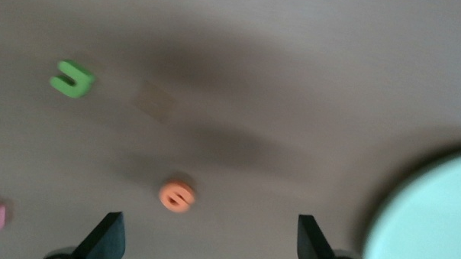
how far do I still have to push forward to be even with the green plate at pixel (430, 212)
8.1 centimeters.
Side of the green plate at pixel (430, 212) with respect to the end effector: left or right?
Right.
